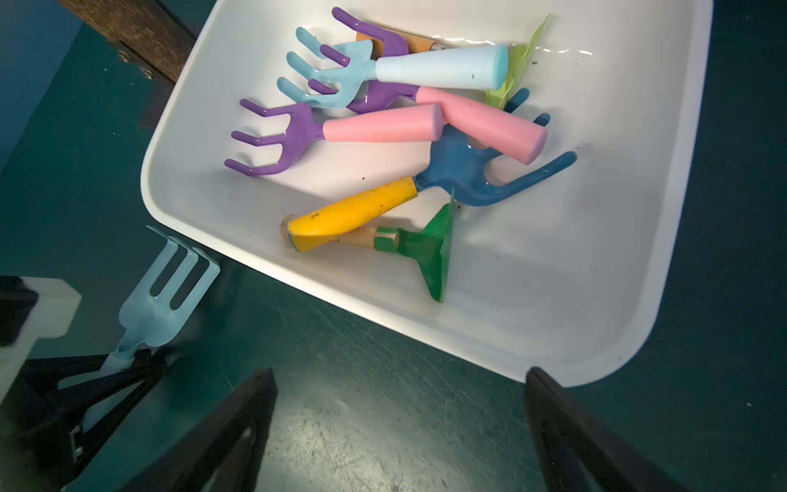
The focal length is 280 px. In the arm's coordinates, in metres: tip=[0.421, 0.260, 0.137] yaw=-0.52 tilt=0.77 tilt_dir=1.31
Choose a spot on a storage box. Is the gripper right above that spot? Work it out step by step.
Storage box: at (639, 307)
Spot straight below the gripper: (431, 356)
Error right in the image: about 0.104 m
Error up in the image: about 0.030 m
Image right, in the arm's axes = (cos(yaw), sin(yaw)) = (cos(-0.52), sin(-0.52)) = (0.868, -0.497)
Image up, in the arm's axes = (-sin(yaw), cos(yaw)) = (0.497, 0.868)
Move = error right * image right + error up * image up = 0.104 * (0.868, -0.497) + 0.030 * (0.497, 0.868) = (0.105, -0.026) m
Target = tip + move = (0.421, 0.260) + (0.105, -0.026) = (0.526, 0.234) m
Distance to move = sqrt(0.105^2 + (-0.026)^2) = 0.108 m
Lined up (within 0.02 m)? 0.108 >= 0.02, so no
